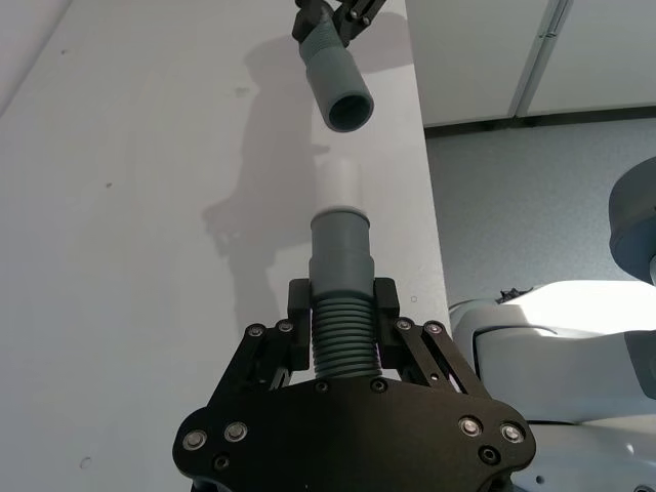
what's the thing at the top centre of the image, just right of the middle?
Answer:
It's a grey hose end with a hollow opening, held by a black gripper.
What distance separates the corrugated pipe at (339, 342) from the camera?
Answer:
158 mm.
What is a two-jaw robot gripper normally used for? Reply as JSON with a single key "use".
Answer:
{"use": "grasping and holding objects so a robot can move or manipulate them"}
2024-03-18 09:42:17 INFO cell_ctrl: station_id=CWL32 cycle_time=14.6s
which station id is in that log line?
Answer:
CWL32
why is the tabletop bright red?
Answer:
It isn't, it's a pale whitish colour.
